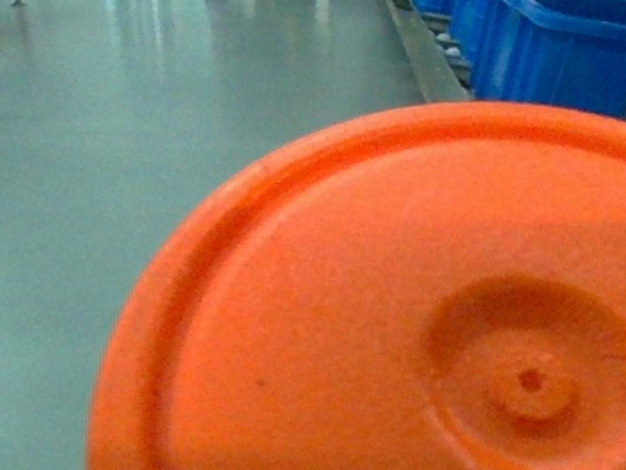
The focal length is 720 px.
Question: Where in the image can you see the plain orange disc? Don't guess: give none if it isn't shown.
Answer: (518,426)

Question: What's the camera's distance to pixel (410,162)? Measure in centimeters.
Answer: 8.4 cm

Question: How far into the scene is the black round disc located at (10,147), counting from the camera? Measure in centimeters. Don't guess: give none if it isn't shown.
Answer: none

